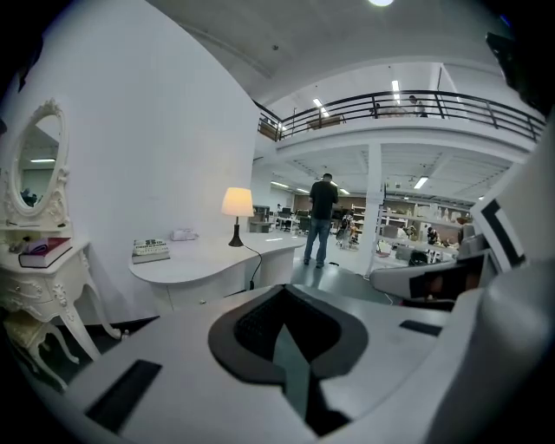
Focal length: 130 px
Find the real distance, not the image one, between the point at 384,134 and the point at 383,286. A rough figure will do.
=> approx 2.7 metres
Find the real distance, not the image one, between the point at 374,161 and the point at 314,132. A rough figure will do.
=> approx 1.4 metres
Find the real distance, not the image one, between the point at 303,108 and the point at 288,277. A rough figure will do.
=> approx 4.5 metres
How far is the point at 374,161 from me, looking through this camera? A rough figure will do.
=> Roughly 1.8 metres.
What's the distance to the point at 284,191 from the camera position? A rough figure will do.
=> Roughly 5.0 metres.
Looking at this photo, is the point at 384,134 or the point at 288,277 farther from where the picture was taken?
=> It's the point at 384,134.
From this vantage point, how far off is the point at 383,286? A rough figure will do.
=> Roughly 0.1 metres.
